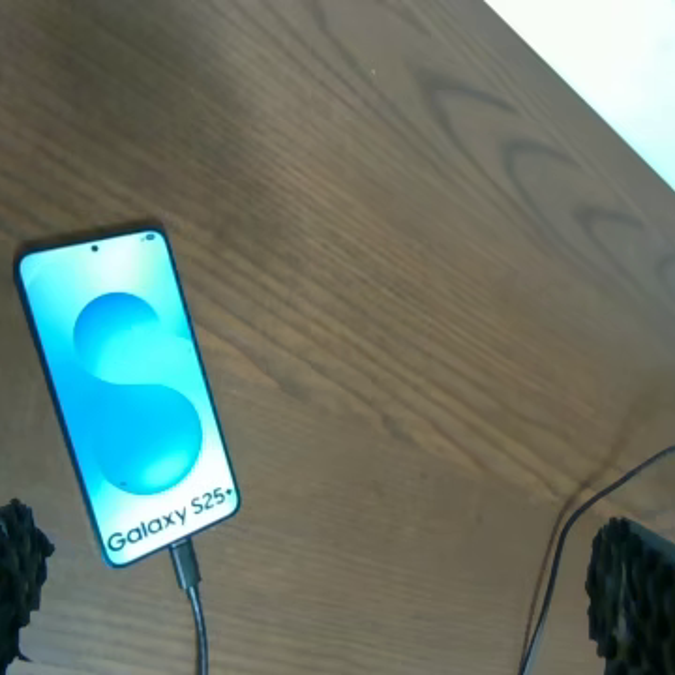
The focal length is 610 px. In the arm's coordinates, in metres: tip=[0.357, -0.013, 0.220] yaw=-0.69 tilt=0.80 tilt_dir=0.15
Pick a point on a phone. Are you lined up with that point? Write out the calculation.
Phone: at (100, 289)
Where the gripper would land, going straight down: (32, 452)
Error right in the image ≈ 0.025 m
Error up in the image ≈ 0.079 m
Image right, in the arm's axes = (cos(yaw), sin(yaw)) = (cos(-0.69), sin(-0.69)) = (0.771, -0.637)
Image up, in the arm's axes = (-sin(yaw), cos(yaw)) = (0.637, 0.771)
Move = error right · image right + error up · image up = 0.025 · (0.771, -0.637) + 0.079 · (0.637, 0.771) = (0.070, 0.045) m
Goal = tip + move = (0.357, -0.013) + (0.070, 0.045) = (0.427, 0.032) m
Length of the move = √(0.070² + 0.045²) = 0.083 m
Lined up (within 0.02 m)? 0.083 ≥ 0.02, so no
